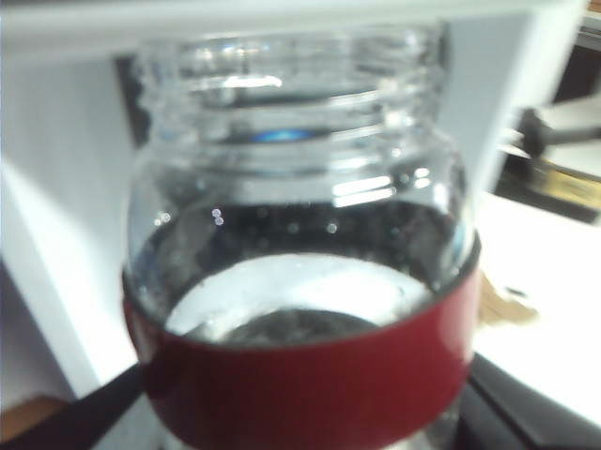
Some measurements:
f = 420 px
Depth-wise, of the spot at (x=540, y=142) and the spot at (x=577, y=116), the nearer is the spot at (x=540, y=142).
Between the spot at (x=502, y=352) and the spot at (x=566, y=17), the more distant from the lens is the spot at (x=566, y=17).
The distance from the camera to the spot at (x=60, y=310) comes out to eight inches.
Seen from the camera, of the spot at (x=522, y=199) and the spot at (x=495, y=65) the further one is the spot at (x=522, y=199).
